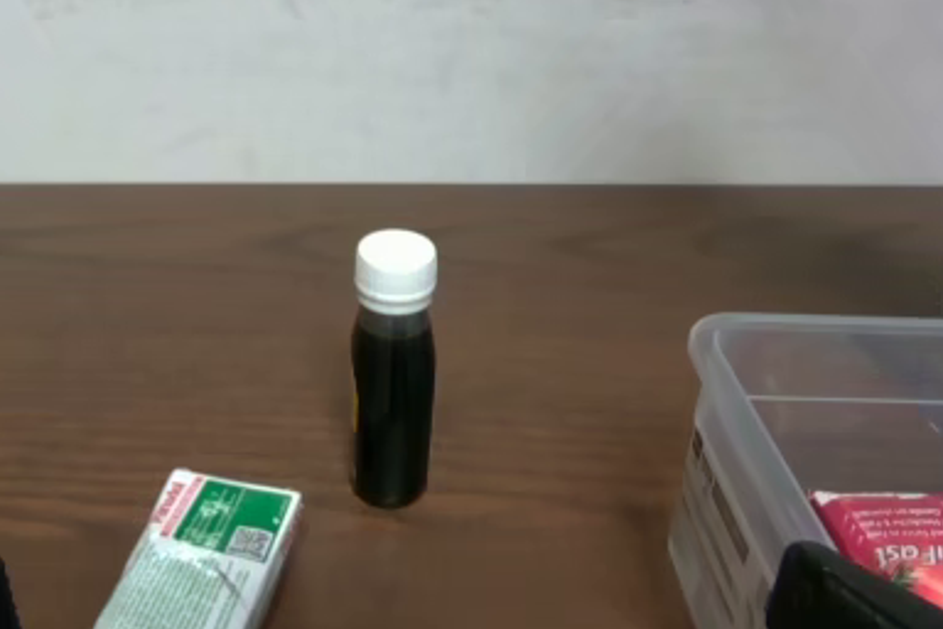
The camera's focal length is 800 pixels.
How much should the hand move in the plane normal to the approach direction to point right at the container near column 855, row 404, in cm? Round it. You'd move 18 cm right and 9 cm down.
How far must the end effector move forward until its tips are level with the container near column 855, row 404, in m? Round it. Roughly 0.18 m ahead of the tips.
